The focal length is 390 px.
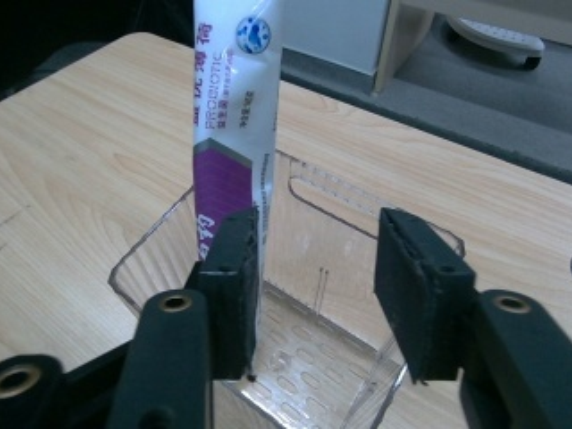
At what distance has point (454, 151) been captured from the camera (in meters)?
0.35

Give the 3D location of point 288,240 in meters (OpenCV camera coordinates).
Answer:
(0.002, 0.014, 0.217)

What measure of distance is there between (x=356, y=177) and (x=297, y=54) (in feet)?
4.34

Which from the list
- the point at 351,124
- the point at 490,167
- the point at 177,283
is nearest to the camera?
the point at 177,283

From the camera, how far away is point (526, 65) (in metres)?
1.58

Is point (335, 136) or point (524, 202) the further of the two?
point (335, 136)

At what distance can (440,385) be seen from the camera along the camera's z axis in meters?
0.23

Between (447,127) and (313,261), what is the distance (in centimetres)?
127.9

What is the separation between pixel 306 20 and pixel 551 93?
964 millimetres

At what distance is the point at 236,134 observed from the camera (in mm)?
157

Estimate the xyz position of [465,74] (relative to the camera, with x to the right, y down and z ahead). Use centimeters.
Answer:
(71.4, -55.8, 153.7)

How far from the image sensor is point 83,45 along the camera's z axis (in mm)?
1430

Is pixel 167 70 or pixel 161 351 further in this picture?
pixel 167 70

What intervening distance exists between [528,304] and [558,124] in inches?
63.09

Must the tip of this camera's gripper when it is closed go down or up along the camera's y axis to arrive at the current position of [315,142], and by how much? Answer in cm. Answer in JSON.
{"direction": "up", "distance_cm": 7.4}

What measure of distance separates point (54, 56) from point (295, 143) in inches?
55.17

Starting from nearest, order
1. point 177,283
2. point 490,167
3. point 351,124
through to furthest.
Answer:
point 177,283, point 490,167, point 351,124

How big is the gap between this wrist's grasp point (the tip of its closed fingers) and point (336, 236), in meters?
0.08

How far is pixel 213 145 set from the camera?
15.5cm

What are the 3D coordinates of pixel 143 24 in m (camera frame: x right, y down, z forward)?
(-0.477, -0.640, 1.295)

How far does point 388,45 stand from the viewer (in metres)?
1.33

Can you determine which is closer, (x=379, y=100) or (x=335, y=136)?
(x=335, y=136)

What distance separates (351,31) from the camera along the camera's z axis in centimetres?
135.9

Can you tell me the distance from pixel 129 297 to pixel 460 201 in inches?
10.53

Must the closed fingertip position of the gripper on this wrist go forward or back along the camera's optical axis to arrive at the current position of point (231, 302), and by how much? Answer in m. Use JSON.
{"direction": "back", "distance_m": 0.039}

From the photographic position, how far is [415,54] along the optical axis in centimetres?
162.6

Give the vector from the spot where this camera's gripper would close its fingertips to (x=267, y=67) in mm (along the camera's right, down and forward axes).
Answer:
(-16, -61, 32)
